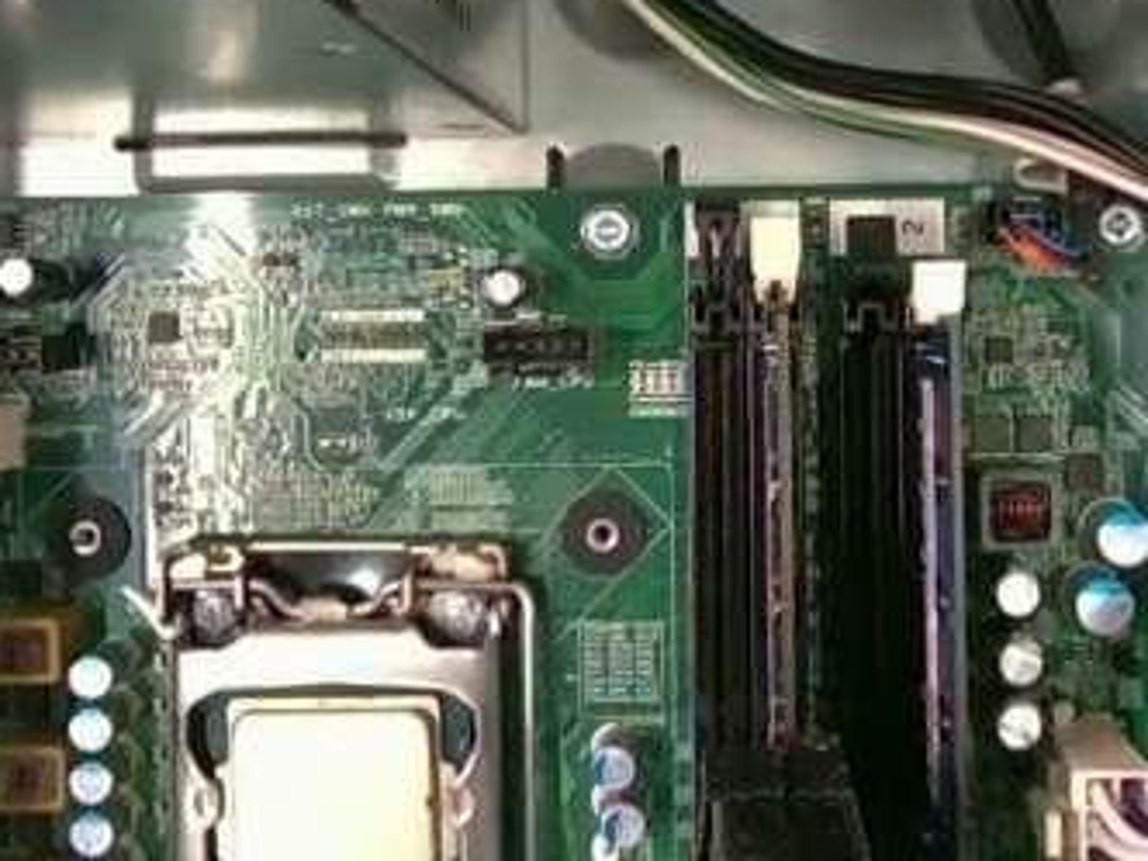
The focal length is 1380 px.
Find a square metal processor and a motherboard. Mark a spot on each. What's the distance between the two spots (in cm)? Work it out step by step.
Square metal processor: pixel (333, 779), depth: about 19.0 cm
Motherboard: pixel (133, 599), depth: about 19.6 cm
Gap in the image plane: about 3.8 cm
Depth gap = 19.6 - 19.0 = 0.6 cm
Total distance = sqrt(gap in the image plane^2 + depth gap^2) = sqrt(3.8^2 + 0.6^2) = 3.8 cm
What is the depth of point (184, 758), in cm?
19.0
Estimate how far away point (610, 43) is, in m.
0.205
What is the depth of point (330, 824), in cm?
19.0
